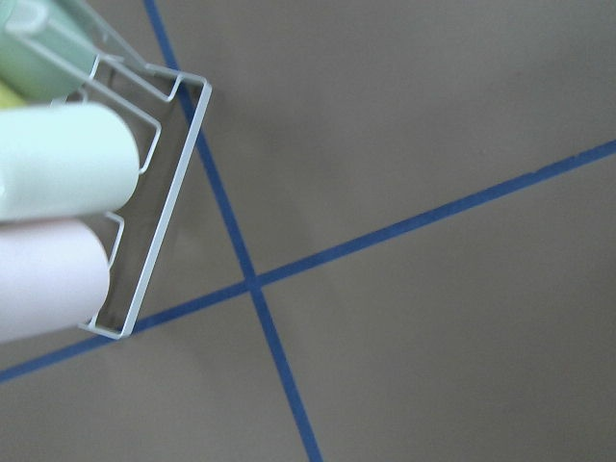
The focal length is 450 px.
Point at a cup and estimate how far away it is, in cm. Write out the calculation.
Position in the image: (54, 269)
Endpoints: (46, 223), (56, 329)
Apparent span = √((56 − 46)² + (329 − 223)²) = 106 px
Real span ≈ 6.3 cm
Distance from the camera = focal length × real span ÷ apparent span = 450 × 6.3 ÷ 106 = 26.7 cm
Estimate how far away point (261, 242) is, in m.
0.359
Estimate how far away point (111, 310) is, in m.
0.365
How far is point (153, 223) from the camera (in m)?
0.370
